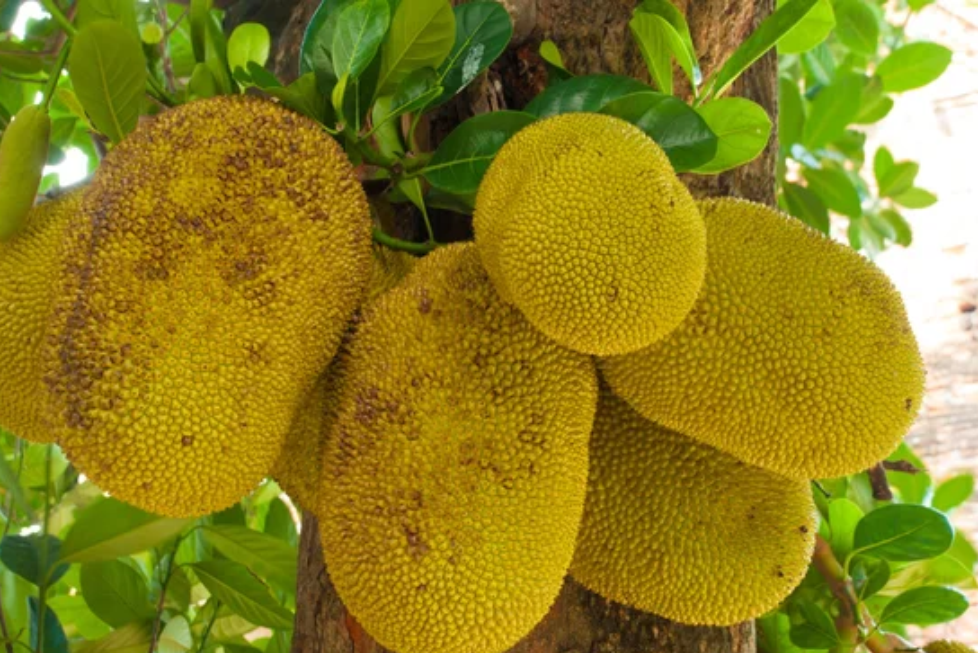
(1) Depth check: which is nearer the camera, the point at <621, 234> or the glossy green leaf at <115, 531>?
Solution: the point at <621, 234>
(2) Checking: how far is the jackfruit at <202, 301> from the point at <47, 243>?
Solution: 197 mm
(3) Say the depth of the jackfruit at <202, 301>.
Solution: 1144 mm
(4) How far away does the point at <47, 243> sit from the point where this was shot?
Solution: 1252 mm
